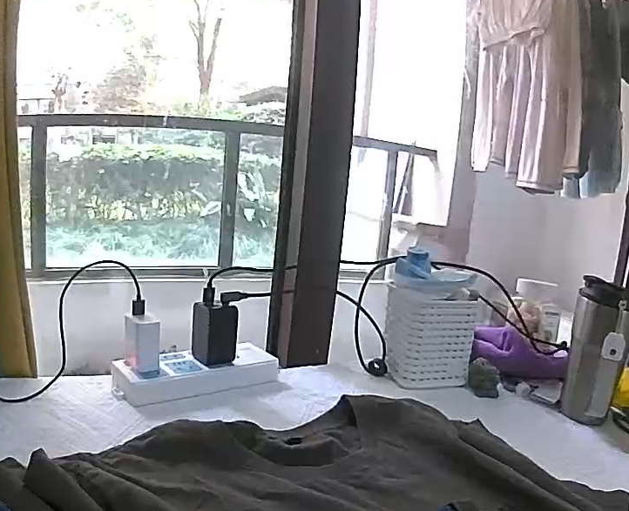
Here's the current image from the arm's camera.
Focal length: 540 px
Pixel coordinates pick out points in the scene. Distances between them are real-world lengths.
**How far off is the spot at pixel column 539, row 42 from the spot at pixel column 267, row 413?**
5.1 ft

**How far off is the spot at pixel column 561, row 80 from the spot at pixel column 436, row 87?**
3.3 ft

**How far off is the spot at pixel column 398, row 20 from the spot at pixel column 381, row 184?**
2.7 ft

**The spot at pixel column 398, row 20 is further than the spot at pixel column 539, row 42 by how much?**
Approximately 2.8 ft.

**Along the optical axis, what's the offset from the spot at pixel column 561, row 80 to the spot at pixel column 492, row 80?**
I'd say 1.0 ft.

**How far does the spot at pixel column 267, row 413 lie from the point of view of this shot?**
About 1.8 ft.

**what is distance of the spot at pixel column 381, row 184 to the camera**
Roughly 8.2 ft from the viewpoint.

